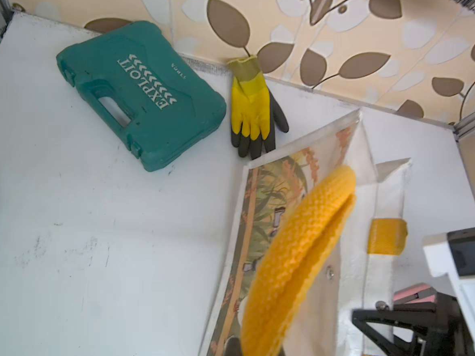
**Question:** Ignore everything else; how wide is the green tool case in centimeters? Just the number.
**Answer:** 24.7

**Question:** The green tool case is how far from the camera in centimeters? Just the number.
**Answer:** 48.0

